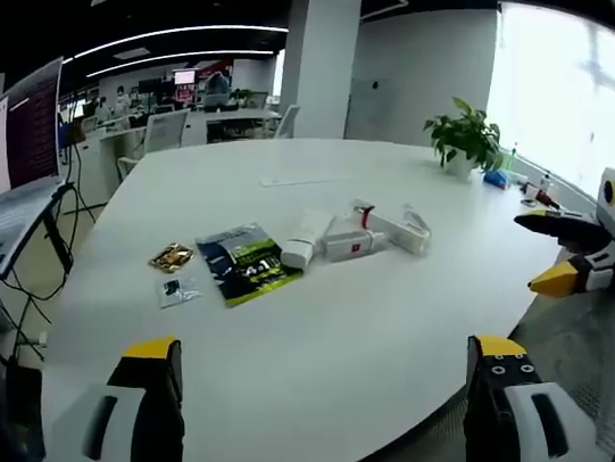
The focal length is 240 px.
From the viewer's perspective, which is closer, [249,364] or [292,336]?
[249,364]

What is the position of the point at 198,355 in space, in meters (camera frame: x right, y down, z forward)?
(-0.121, 0.134, 0.217)

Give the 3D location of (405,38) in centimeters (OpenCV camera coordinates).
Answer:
(130.8, -272.2, 235.3)

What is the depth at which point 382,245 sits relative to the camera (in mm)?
416

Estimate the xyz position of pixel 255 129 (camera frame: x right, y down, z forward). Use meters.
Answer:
(-0.786, -1.487, 3.258)

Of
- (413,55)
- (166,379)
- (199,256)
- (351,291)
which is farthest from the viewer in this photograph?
(413,55)

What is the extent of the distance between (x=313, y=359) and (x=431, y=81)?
322.9 cm

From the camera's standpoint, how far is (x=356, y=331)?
0.261m

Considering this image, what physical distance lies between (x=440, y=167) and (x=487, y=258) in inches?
30.23

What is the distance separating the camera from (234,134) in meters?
3.436

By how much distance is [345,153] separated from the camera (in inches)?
38.80

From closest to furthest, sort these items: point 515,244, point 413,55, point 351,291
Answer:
point 351,291 < point 515,244 < point 413,55

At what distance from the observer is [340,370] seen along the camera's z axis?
21.8cm

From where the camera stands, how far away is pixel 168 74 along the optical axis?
4.008 m

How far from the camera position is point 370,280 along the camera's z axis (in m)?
0.339

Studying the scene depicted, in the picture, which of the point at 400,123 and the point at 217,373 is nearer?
the point at 217,373

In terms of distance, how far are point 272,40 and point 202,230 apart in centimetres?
657.3

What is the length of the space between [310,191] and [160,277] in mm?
404

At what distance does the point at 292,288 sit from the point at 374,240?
16.3 cm

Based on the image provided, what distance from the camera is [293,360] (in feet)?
0.743

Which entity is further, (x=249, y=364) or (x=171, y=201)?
(x=171, y=201)

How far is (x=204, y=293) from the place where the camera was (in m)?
0.294

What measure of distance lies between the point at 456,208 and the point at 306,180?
17.59 inches
